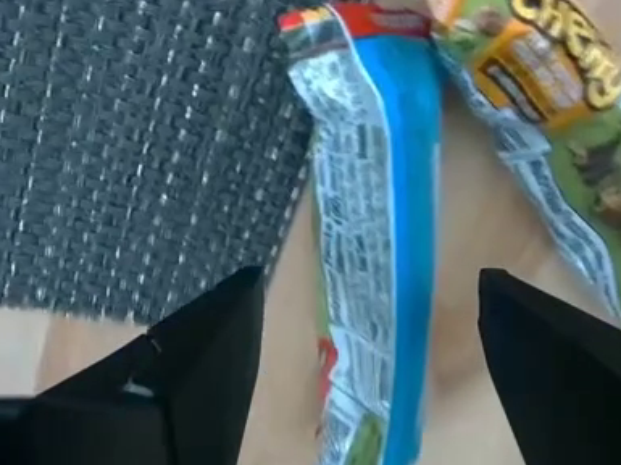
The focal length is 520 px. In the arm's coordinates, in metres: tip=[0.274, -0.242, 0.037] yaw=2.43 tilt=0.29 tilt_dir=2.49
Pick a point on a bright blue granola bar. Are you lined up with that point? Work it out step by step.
Bright blue granola bar: at (371, 244)
Going straight down, the gripper lands at: (372, 289)
Offset right in the image ≈ 0.000 m
Offset up in the image ≈ 0.011 m
Image right, in the arm's axes = (cos(yaw), sin(yaw)) = (cos(2.43), sin(2.43)) = (-0.757, 0.653)
Image up, in the arm's axes = (-sin(yaw), cos(yaw)) = (-0.653, -0.757)
Move = offset right × image right + offset up × image up = 0.000 × (-0.757, 0.653) + 0.011 × (-0.653, -0.757) = (-0.007, -0.008) m
Goal = tip + move = (0.274, -0.242) + (-0.007, -0.008) = (0.267, -0.250) m
Distance to move = √((-0.007)² + (-0.008)²) = 0.011 m
Lined up (within 0.02 m)? 0.011 < 0.02, so yes
